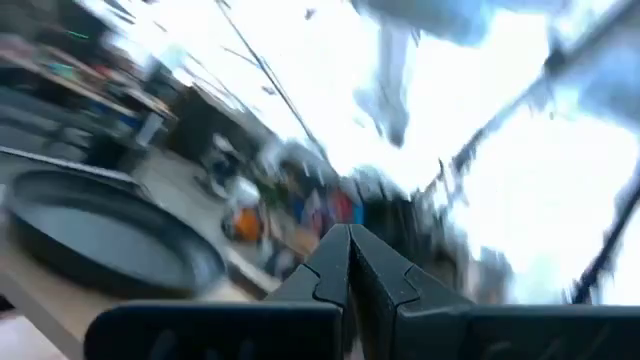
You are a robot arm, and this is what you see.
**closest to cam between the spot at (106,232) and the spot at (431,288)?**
the spot at (431,288)

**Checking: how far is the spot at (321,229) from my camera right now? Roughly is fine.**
230 centimeters

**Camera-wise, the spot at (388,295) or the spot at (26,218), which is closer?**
the spot at (388,295)

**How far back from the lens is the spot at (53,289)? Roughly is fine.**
23 centimeters

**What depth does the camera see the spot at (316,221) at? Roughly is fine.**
232 centimeters

